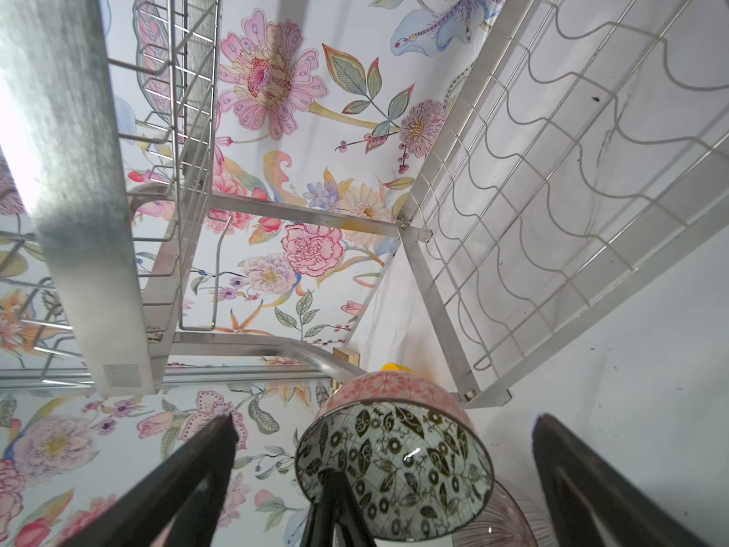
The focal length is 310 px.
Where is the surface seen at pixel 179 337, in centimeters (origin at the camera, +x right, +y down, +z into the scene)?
(-15.1, 4.8, 26.1)

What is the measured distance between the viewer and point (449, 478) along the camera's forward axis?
0.702ft

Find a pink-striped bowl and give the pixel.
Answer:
[497,521]

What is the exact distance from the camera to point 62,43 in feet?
0.27

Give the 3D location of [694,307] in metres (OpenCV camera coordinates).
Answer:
(0.231, 0.022, 0.203)

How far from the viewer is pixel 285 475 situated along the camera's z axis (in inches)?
31.21

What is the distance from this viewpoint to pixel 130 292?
14.8cm

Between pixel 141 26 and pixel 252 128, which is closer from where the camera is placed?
pixel 141 26

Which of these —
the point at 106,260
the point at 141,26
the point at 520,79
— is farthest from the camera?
the point at 141,26

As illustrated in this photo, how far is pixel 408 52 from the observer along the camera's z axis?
0.43m

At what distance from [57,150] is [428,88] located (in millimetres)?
486

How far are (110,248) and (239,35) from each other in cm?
38.5

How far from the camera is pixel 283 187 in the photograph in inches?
21.71

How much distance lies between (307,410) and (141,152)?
0.71 metres

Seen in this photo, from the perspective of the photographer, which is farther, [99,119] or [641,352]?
[641,352]

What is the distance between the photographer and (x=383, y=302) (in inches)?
25.80

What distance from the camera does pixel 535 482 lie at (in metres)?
0.31

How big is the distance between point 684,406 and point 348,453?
0.24 m
